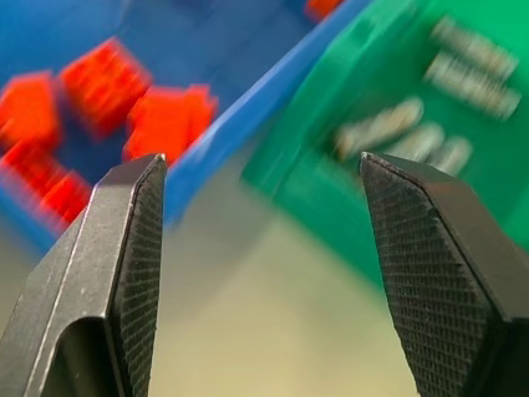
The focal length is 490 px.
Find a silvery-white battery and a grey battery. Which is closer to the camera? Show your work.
Silvery-white battery: pixel (449, 74), depth ≈ 26.9 cm
Grey battery: pixel (355, 137), depth ≈ 24.1 cm
Compare the depths: 24.1 < 26.9
Answer: grey battery
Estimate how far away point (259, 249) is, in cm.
22.1
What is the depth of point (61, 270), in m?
0.064
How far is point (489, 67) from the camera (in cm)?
27.2
